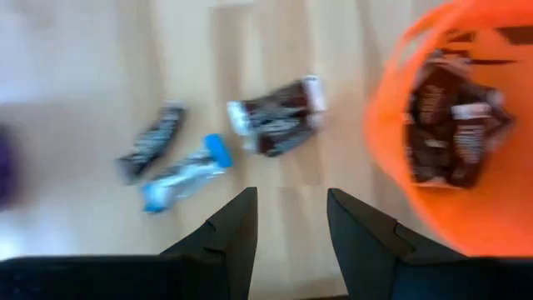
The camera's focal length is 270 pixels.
Report the horizontal and vertical correction that brings the gripper in line with the orange cup near (466, 126). Measure in inches. No need to be exact. Format: JSON Count right and down as positive.
Answer:
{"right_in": 5, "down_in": 0}
How far does the hand need to go straight ahead to be even with the orange cup near (466, 126) in inches? No need to be exact. Format: JSON
Answer:
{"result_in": 4}
